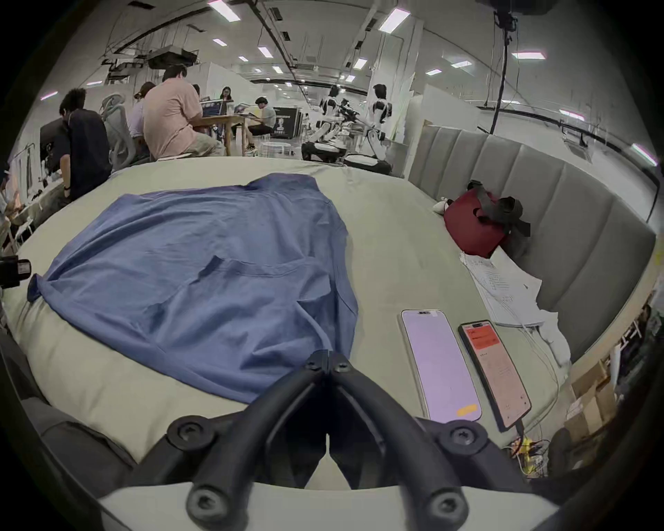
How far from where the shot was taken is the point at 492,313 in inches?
10.10

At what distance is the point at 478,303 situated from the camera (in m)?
0.28

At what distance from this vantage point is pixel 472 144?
1.660ft

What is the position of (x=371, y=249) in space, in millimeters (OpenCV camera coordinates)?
(70, -30, 346)

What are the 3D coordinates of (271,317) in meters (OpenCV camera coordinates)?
(-0.058, 0.049, 0.178)

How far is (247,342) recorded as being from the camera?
0.15 metres

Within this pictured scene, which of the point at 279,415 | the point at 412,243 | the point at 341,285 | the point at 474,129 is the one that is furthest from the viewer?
the point at 474,129

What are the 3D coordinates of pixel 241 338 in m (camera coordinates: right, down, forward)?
(-0.081, 0.065, 0.156)

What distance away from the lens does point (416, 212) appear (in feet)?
1.86

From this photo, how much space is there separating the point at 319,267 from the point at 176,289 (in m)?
0.18

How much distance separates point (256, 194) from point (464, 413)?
1.771 ft

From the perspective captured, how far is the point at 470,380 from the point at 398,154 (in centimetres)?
360.6

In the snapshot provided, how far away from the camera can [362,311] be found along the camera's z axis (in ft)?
0.76

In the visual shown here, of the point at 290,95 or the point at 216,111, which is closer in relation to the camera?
the point at 216,111

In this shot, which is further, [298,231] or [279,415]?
[298,231]

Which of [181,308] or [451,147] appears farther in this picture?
[451,147]

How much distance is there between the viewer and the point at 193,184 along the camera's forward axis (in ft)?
1.55

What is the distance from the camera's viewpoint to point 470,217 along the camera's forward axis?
0.42 m

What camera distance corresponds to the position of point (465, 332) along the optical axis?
22.0 centimetres

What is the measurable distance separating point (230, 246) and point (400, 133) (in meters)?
3.61

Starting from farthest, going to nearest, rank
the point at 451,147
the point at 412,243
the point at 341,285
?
the point at 451,147, the point at 412,243, the point at 341,285

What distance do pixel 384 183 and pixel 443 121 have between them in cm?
263.3

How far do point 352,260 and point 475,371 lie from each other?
23.8 centimetres
